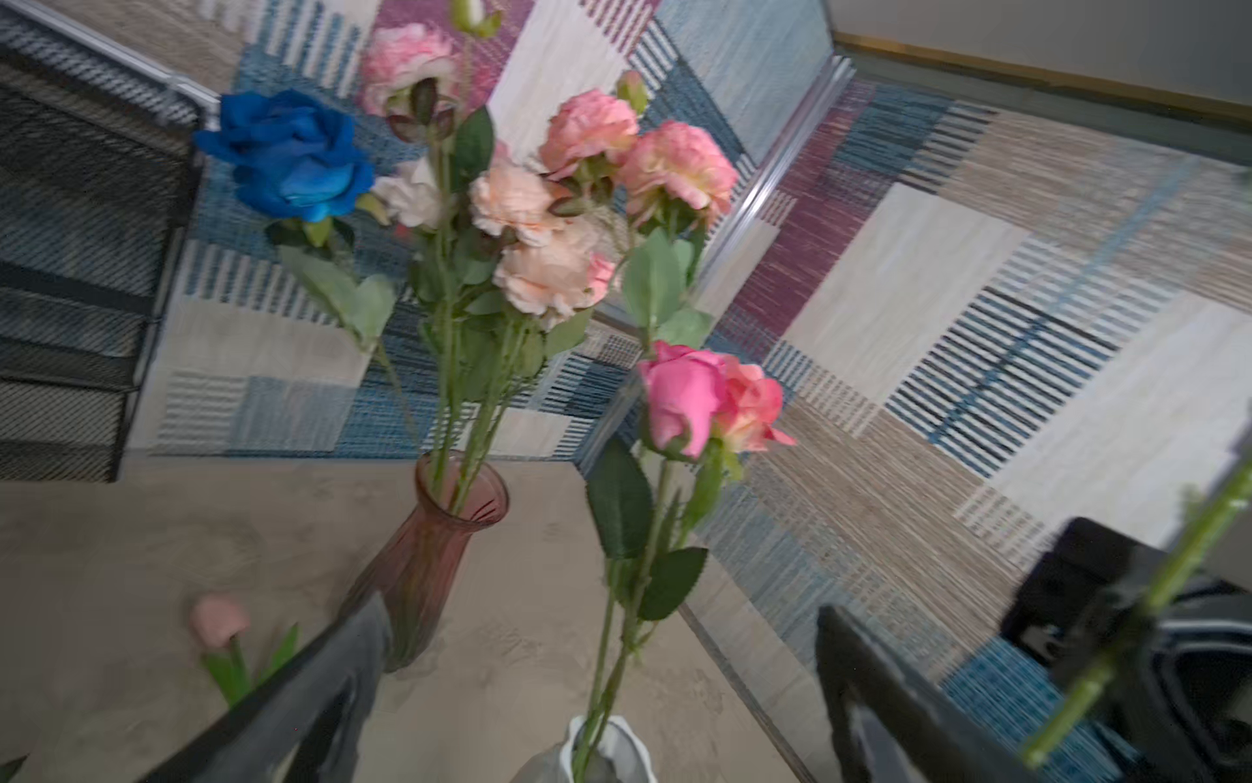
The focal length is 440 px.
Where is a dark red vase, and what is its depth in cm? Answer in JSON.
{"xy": [411, 572], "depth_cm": 42.7}
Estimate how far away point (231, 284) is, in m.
0.47
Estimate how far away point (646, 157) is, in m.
0.27
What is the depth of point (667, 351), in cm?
22.6
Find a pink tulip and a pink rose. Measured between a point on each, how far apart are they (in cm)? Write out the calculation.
Pink tulip: at (219, 618), depth ≈ 41.7 cm
Pink rose: at (593, 126), depth ≈ 28.6 cm
Offset in the image plane ≈ 51.5 cm
Depth offset = 41.7 - 28.6 = 13.1 cm
Total distance = sqrt(offset in the image plane^2 + depth offset^2) = sqrt(51.5^2 + 13.1^2) = 53.1 cm
